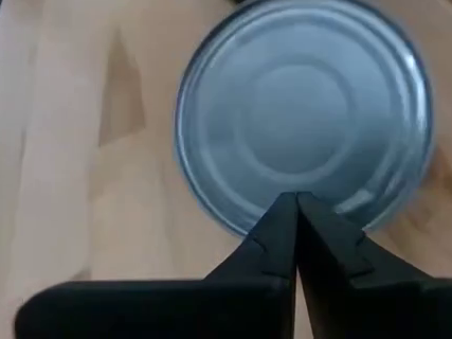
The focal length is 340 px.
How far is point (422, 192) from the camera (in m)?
0.13
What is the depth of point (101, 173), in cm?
17.0
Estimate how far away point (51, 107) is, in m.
0.21
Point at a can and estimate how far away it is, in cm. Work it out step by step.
Location: (304, 107)
Endpoints: (174, 116), (431, 103)
Span in the image = √((431 - 174)² + (116 - 103)²) = 257 px
Actual span ≈ 8.8 cm
Depth = focal length · actual span / span in the image = 340 · 8.8 / 257 = 11.6 cm
